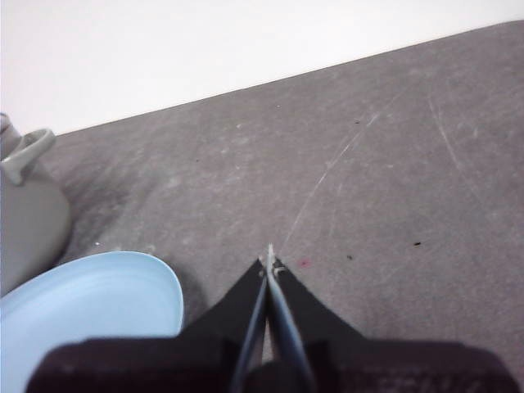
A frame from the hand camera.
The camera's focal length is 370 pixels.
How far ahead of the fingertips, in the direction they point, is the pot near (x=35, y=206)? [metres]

Something like 0.211 metres.

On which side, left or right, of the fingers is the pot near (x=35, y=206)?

Easy: left.

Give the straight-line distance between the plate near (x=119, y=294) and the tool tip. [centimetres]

Around 23.5 centimetres, I'd say.

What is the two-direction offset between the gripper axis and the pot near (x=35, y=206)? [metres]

It's 0.222 metres to the left and 0.066 metres down in the gripper's frame.

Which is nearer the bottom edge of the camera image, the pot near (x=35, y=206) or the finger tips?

The finger tips are closer to the bottom edge than the pot near (x=35, y=206).

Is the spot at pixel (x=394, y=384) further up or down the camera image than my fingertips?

In the camera image, the spot at pixel (x=394, y=384) appears further down.

